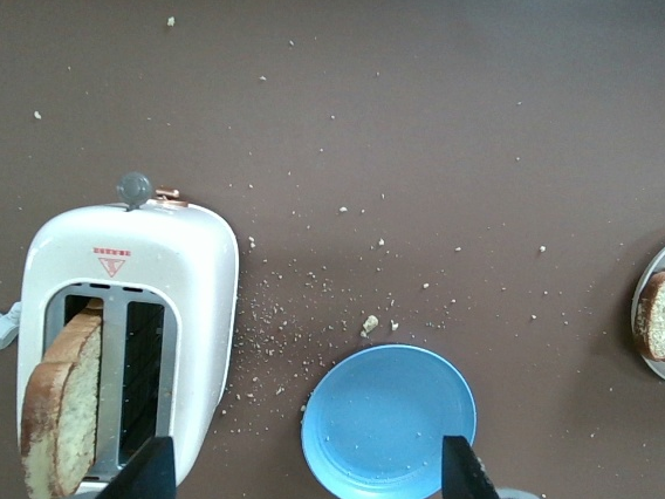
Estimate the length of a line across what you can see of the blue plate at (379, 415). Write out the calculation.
True size ≈ 19.4 cm
Opposite edges: (337, 495), (435, 355)
Apparent size = √((435 − 337)² + (495 − 355)²) = 171 px
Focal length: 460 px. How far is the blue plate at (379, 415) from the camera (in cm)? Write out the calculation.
Distance = focal length × true size / apparent size = 460 × 19.4 / 171 = 52.2 cm
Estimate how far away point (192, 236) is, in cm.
32.4
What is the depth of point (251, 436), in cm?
51.2
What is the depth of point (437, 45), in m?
0.46
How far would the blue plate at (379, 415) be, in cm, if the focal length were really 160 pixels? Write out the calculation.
Distance = focal length × true size / apparent size = 160 × 19.4 / 171 = 18.2 cm
